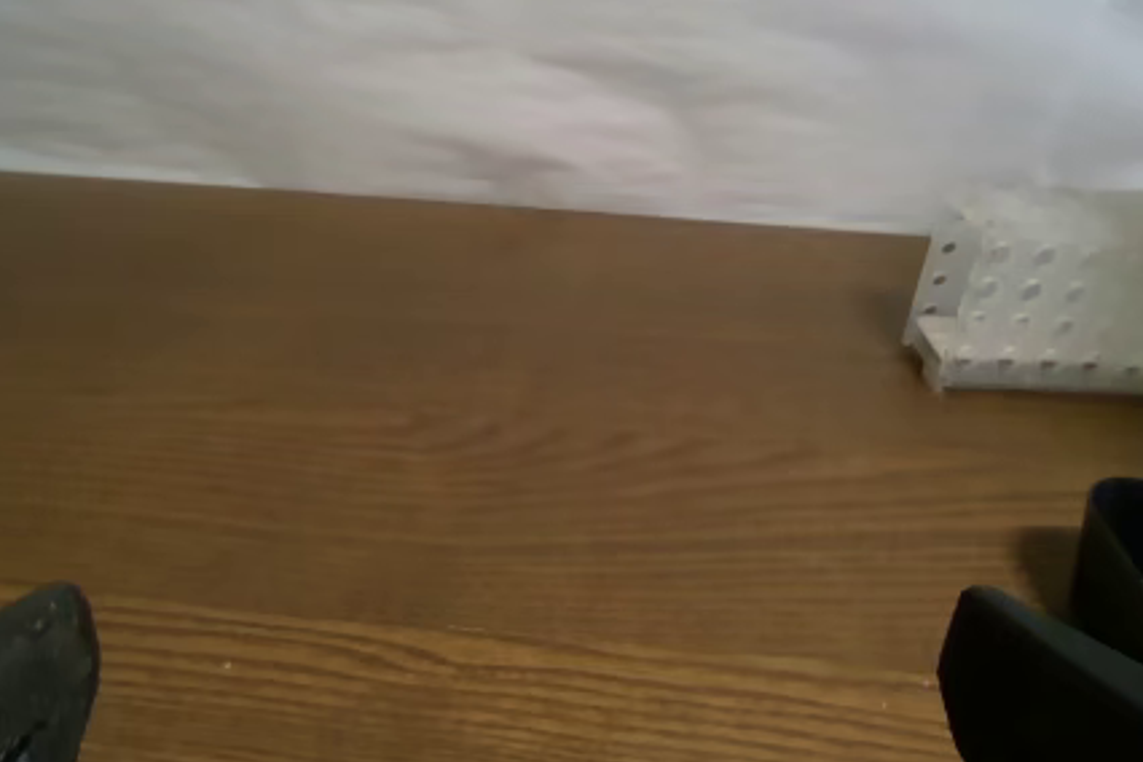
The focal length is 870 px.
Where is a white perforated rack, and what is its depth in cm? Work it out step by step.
Location: (1096, 291)
Edges: (1128, 391), (1138, 193)
Apparent size = sqrt((1138 - 1128)^2 + (391 - 193)^2) = 198 px
Actual size ≈ 10.2 cm
Depth = focal length * actual size / apparent size = 870 * 10.2 / 198 = 44.8 cm
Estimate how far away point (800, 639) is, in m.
0.31
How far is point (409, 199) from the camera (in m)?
0.65
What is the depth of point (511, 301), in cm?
51.7
